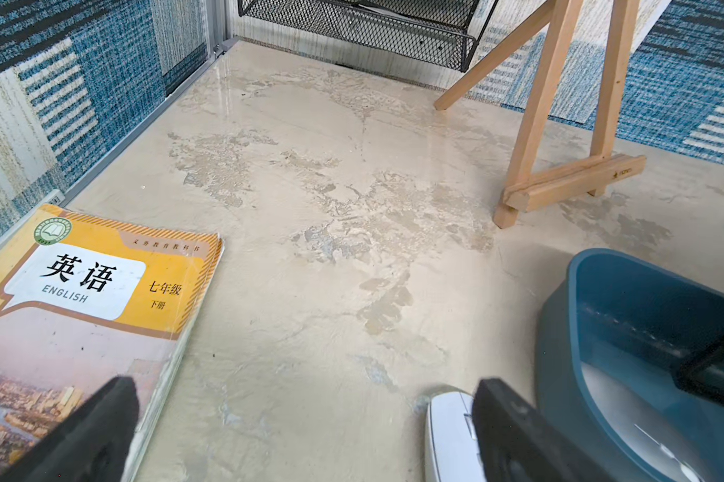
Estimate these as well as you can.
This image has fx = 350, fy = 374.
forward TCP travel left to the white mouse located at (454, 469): 6 centimeters
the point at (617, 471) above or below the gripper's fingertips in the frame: below
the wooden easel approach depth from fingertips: 24 centimeters
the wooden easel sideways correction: 21 centimeters to the right
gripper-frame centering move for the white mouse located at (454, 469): 9 centimeters to the right; 15 centimeters down
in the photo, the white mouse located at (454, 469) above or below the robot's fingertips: below
